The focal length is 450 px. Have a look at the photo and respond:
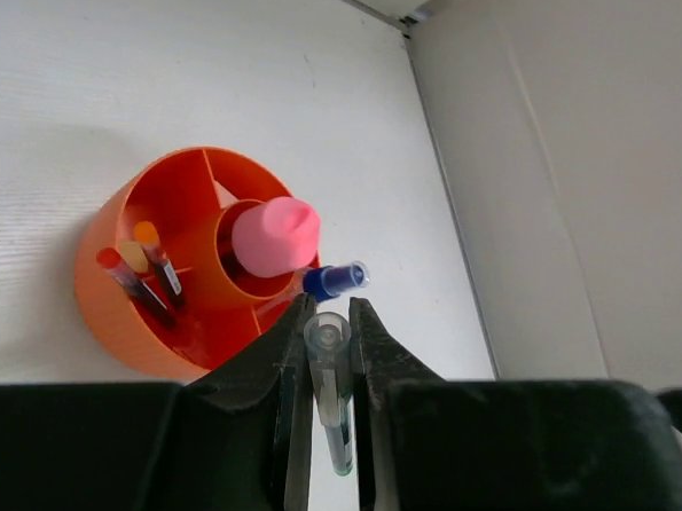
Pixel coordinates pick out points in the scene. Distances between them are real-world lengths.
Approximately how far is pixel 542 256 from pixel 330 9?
19.38 inches

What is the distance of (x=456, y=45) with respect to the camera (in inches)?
30.68

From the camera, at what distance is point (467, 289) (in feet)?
2.318

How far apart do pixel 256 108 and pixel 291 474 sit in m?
0.428

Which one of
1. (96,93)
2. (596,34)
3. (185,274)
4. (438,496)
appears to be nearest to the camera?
(438,496)

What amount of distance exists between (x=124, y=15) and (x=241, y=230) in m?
0.259

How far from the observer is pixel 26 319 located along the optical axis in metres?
0.277

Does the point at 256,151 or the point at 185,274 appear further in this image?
the point at 256,151

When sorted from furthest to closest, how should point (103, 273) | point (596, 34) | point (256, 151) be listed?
point (596, 34), point (256, 151), point (103, 273)

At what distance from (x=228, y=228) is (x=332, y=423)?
15.5 centimetres

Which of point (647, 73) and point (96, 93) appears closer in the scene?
point (96, 93)

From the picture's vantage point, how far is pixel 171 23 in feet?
1.338

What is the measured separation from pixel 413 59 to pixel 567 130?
295 millimetres

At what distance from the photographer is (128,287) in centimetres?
22.6

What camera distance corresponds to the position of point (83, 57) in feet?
1.119

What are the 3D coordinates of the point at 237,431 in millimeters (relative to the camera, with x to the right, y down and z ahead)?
(-11, 20, 50)

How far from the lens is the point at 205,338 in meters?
0.313

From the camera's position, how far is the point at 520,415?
3.2 centimetres

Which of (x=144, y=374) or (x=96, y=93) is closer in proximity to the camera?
(x=144, y=374)

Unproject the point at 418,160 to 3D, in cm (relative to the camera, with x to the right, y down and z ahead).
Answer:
(12.0, -14.6, 68.8)

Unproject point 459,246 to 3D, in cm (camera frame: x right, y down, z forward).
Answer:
(19.1, -1.4, 72.1)

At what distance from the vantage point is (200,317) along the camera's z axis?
29.6 cm

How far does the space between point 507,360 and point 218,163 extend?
641 millimetres
